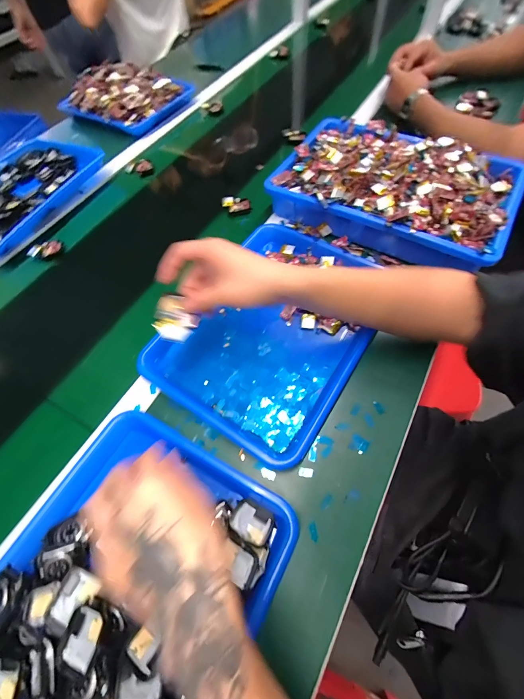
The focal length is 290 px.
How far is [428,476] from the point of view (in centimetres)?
43.7

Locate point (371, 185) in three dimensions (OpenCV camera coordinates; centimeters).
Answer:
(17.2, -25.9, 45.9)

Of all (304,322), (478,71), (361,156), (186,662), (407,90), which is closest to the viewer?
(186,662)

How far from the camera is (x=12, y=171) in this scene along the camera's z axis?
64.1 cm

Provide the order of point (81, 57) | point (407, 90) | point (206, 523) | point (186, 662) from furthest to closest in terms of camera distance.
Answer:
point (81, 57) → point (407, 90) → point (206, 523) → point (186, 662)

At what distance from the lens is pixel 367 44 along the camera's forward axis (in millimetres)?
1689

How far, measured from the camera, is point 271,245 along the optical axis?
50.8 centimetres

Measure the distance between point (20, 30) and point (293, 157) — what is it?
1443 mm

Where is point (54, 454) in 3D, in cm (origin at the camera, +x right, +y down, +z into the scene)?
(-60.3, 30.5, 84.9)

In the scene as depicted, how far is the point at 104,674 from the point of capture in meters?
0.237

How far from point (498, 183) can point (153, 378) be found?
59.3cm

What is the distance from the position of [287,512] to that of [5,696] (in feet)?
0.886

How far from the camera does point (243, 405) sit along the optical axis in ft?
1.217

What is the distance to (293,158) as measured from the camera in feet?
1.714

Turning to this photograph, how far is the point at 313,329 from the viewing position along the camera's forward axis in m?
0.421

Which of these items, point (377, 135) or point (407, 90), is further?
point (407, 90)

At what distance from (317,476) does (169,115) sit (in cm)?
87.5

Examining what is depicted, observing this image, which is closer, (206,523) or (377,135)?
(206,523)

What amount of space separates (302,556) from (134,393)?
0.952ft

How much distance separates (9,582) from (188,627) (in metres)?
0.219

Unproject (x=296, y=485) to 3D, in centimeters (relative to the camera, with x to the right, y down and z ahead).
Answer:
(4.0, 15.6, 33.3)

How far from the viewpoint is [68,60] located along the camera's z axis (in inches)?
44.11
